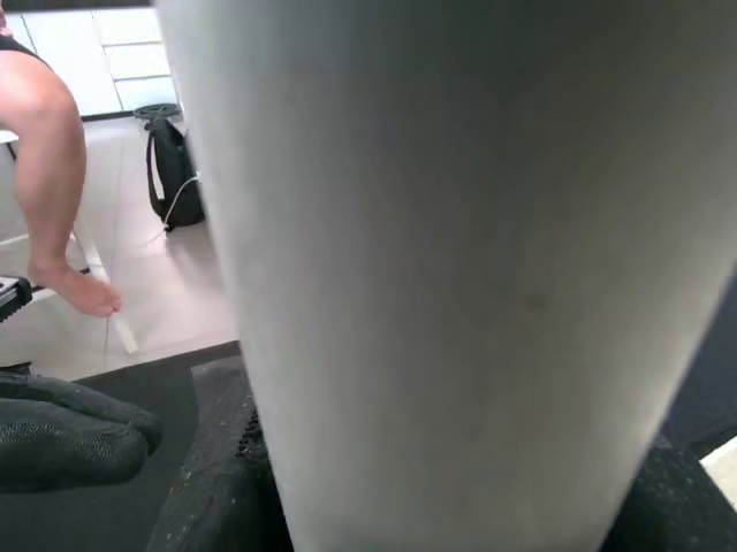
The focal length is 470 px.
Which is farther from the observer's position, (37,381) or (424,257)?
(37,381)

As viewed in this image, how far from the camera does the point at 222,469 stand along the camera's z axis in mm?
61

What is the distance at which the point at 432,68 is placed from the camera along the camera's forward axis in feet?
0.123

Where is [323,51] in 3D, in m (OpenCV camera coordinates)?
(-0.004, -0.019, 0.038)

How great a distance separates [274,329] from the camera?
53 mm

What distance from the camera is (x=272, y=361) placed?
0.056 metres

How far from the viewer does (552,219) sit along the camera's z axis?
0.042 metres

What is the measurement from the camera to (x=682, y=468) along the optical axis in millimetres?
64

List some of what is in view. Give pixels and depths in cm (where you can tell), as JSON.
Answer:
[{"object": "leg", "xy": [461, 265], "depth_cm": 4.4}, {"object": "black bag", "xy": [174, 173]}]

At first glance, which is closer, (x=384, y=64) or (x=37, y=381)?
(x=384, y=64)

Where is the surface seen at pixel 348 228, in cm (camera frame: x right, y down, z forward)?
(-0.2, -0.4, 4.4)

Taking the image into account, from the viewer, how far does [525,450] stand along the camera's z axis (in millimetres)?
55

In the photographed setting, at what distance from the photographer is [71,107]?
3.060 ft

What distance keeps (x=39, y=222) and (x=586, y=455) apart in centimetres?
120.7

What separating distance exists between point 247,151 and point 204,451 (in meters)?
0.042

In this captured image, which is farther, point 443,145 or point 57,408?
point 57,408
